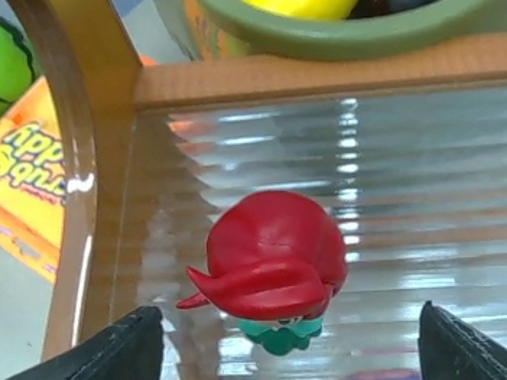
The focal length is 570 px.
Question: my fingertips and the red-haired toy: how far apart (centimetres)? A rough figure will do. Use a full sentence.
Answer: Measured at the fingertips, my distance to the red-haired toy is 3 centimetres.

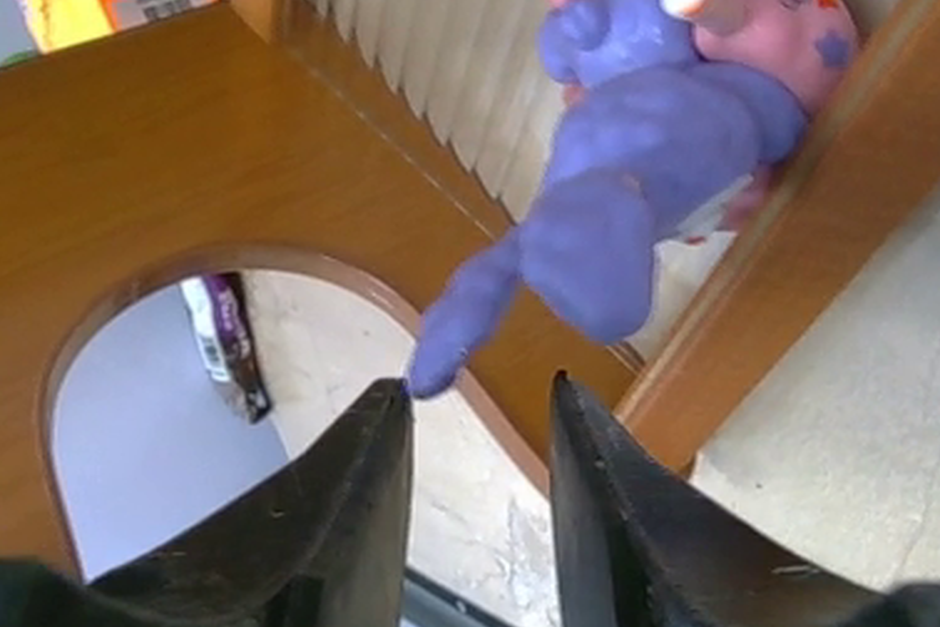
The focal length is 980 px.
Question: my fingertips and the purple-and-pink toy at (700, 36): how far apart (centimetres)? A rough figure will do. Use a full sentence.
Answer: Measured at the fingertips, my distance to the purple-and-pink toy is 7 centimetres.

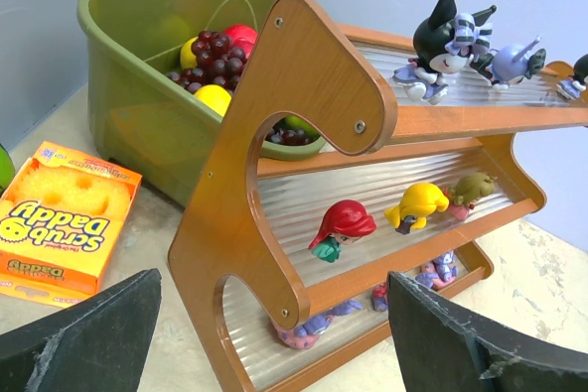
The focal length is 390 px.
Question: my fingertips and the yellow fruit at (213, 94): how far apart (centimetres)? A rough figure will do. Use a full sentence.
Answer: Measured at the fingertips, my distance to the yellow fruit at (213, 94) is 34 centimetres.

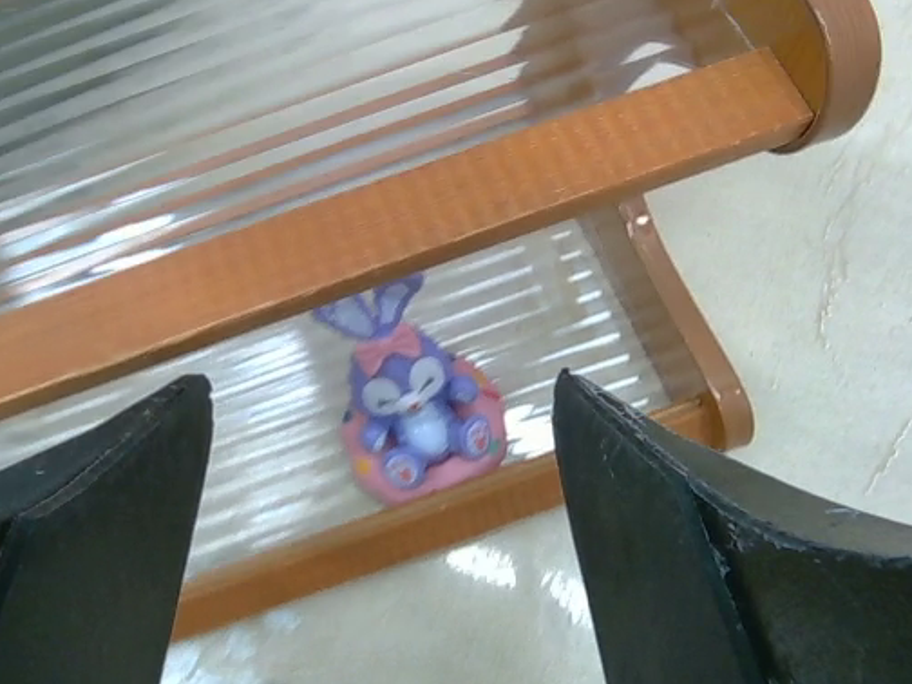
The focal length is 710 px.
Question: my fingertips and the purple-and-pink toy: how far apart (centimetres)? A rough figure will do. Use a full sentence.
Answer: Measured at the fingertips, my distance to the purple-and-pink toy is 11 centimetres.

